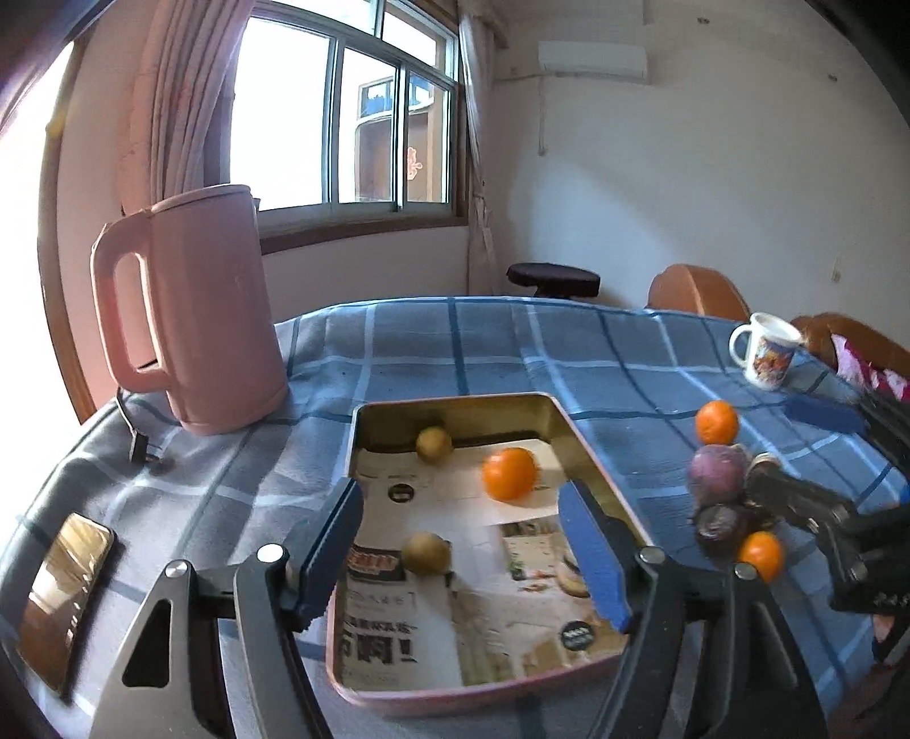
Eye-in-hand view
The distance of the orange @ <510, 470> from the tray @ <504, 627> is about 4 inches.
